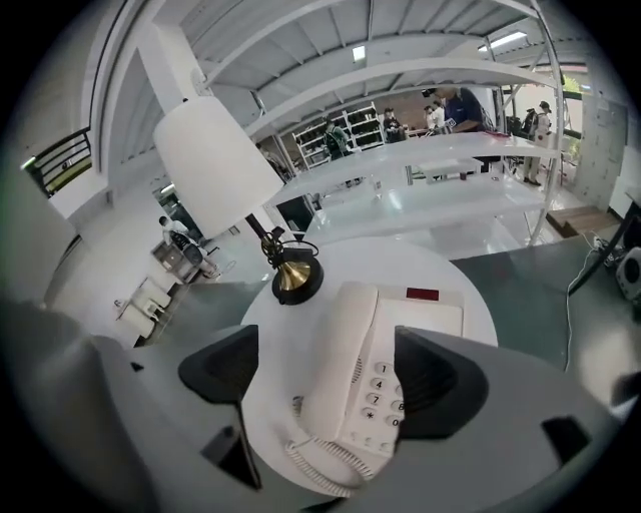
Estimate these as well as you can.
farther from lens, the white shade at (216, 165) or the spot at (330, 280): The spot at (330, 280)
larger camera distance the spot at (291, 271) or the spot at (326, 156): The spot at (326, 156)
distance between the spot at (363, 132) and the white shade at (216, 165): 228 inches
farther-by the spot at (307, 202) vs the spot at (261, 335): 49 inches
nearest pick (the spot at (363, 132), the spot at (323, 281)): The spot at (323, 281)
